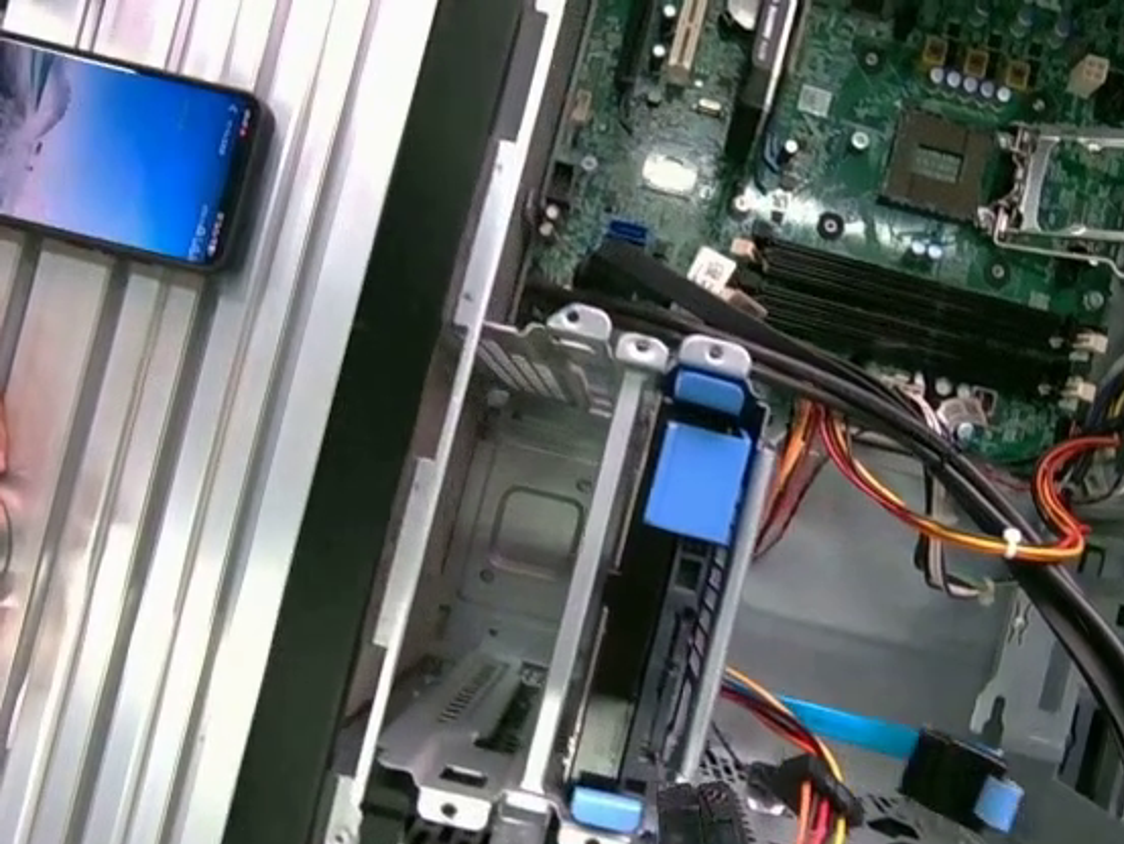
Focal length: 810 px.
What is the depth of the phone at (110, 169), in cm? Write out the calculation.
Physical size ≈ 7.6 cm
Edge pixels: (93, 242), (136, 68)
Size in the image = √((136 − 93)² + (242 − 68)²) = 179 px
Distance from the camera = focal length × physical size ÷ size in the image = 810 × 7.6 ÷ 179 = 34.4 cm
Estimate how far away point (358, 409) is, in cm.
17.9
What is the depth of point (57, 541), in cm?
34.9
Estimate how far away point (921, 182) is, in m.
0.341
